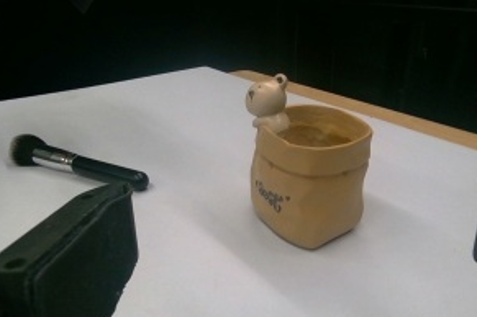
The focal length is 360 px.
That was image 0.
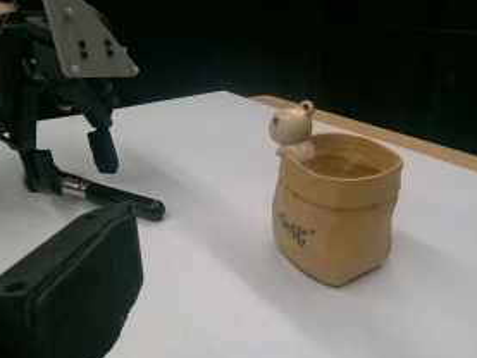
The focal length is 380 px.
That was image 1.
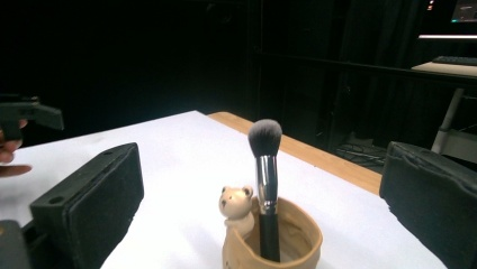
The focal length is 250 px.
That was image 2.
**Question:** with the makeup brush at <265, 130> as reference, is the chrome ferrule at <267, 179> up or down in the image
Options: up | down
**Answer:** down

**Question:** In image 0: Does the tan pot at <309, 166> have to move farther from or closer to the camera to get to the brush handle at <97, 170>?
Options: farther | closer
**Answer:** farther

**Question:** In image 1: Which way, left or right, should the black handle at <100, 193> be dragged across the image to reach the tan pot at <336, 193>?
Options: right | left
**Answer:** right

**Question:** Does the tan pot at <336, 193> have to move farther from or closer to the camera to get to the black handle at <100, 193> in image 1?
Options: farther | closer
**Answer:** farther

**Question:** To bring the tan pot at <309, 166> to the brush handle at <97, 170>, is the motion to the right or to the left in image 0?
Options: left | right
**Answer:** left

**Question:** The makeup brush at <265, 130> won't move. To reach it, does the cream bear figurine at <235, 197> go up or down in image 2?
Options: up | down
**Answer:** up

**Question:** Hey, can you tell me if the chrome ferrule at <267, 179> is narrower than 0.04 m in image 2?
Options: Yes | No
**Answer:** Yes

